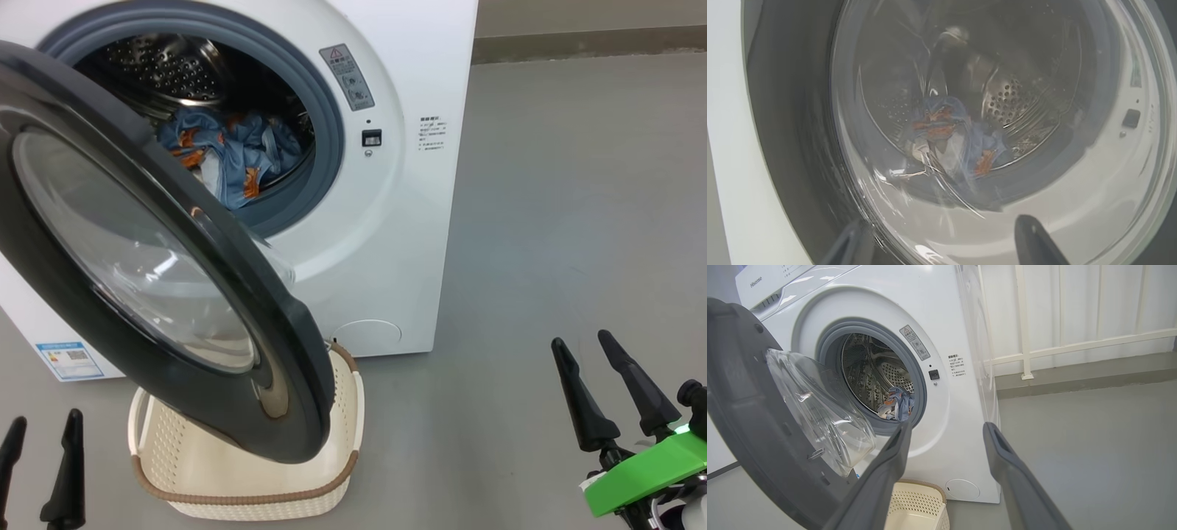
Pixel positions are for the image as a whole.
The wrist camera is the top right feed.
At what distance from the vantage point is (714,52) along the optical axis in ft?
1.165

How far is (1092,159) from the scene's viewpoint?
43.6 centimetres

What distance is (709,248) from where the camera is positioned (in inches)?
27.39

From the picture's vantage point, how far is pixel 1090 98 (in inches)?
16.39

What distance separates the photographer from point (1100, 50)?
389mm

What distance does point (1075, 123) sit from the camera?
43.2cm
